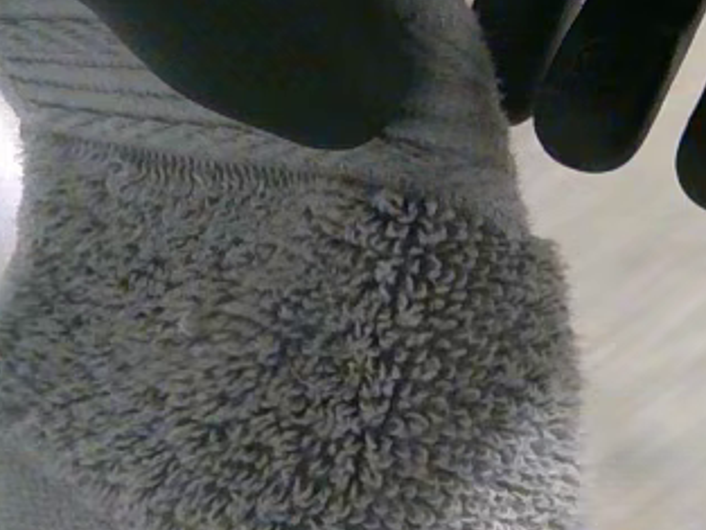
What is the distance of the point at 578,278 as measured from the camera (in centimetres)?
55.0

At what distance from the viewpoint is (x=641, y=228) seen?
534 mm

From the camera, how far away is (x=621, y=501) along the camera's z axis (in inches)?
21.76

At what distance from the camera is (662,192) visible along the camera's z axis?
0.527 metres

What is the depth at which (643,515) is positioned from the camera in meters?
0.549

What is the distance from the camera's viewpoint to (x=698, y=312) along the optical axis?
0.526 meters
